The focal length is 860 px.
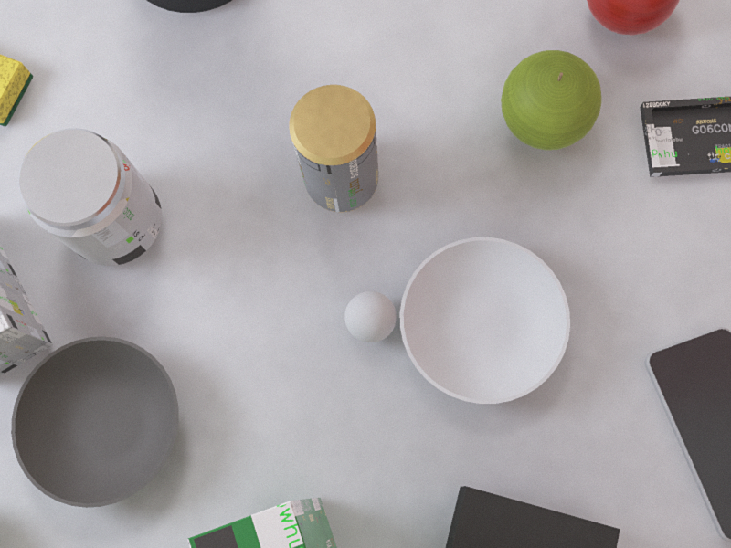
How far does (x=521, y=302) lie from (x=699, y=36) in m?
0.30

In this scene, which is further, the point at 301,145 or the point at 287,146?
the point at 287,146

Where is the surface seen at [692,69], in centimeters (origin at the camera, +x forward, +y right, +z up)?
(78.5, 29.7, 18.5)

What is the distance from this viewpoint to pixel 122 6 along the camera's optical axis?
820 millimetres

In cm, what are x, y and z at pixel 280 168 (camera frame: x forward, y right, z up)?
(77.5, -7.6, 9.5)

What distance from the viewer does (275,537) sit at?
50.1cm

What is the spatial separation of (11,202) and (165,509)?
0.31m

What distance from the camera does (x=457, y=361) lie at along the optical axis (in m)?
0.72

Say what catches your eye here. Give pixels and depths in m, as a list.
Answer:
- jar (90, 196): 0.653 m
- bowl (484, 320): 0.731 m
- can (336, 146): 0.647 m

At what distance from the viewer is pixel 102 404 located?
725 millimetres

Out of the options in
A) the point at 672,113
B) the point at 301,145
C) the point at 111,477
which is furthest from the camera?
the point at 672,113

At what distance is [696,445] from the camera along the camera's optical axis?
69.7 centimetres

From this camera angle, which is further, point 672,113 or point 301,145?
point 672,113

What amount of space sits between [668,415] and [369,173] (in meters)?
0.31

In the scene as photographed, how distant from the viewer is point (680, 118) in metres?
0.77

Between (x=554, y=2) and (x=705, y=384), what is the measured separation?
14.67 inches

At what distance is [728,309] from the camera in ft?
2.40

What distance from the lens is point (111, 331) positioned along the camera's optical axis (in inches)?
29.30
